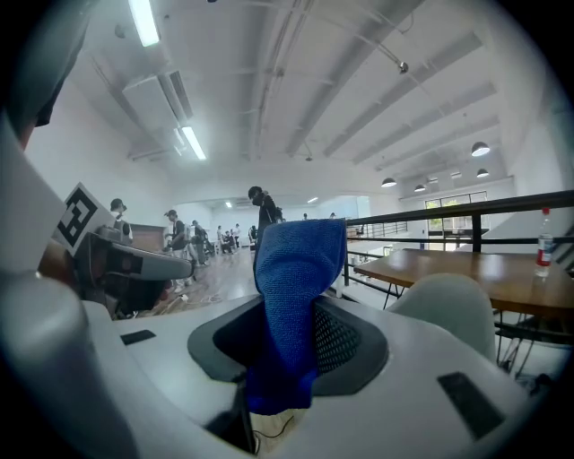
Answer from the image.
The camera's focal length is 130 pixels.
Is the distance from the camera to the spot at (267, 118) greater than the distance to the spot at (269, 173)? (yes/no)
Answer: No
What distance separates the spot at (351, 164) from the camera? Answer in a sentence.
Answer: The spot at (351, 164) sits 4.40 meters from the camera.
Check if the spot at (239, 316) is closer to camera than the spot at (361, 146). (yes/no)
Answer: Yes
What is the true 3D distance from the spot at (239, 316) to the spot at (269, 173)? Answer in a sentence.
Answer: distance from the spot at (239, 316) to the spot at (269, 173) is roughly 4.28 meters
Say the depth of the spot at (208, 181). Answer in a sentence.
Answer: From the lens, the spot at (208, 181) is about 3.51 meters away.
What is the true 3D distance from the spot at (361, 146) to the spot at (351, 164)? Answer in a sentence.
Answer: The straight-line distance between the spot at (361, 146) and the spot at (351, 164) is 0.88 meters.
